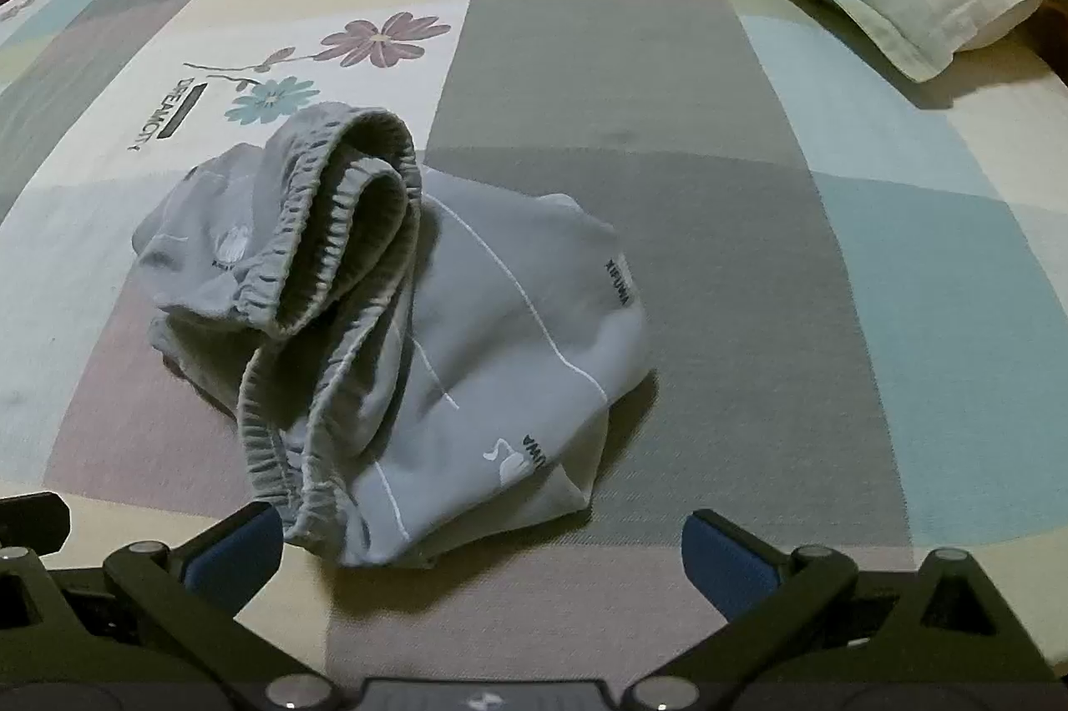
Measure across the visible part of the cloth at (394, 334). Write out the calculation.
Real size ≈ 15.2 cm
Edge pixels: (239, 439), (581, 209)
Apparent size = sqrt((581 - 239)^2 + (439 - 209)^2) = 412 px
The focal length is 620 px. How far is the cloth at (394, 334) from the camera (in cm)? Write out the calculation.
Depth = focal length * real size / apparent size = 620 * 15.2 / 412 = 22.9 cm
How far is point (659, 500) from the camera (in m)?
0.237
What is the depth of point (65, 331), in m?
0.306
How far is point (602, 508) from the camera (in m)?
0.237
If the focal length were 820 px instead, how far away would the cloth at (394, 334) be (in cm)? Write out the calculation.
Depth = focal length * real size / apparent size = 820 * 15.2 / 412 = 30.3 cm
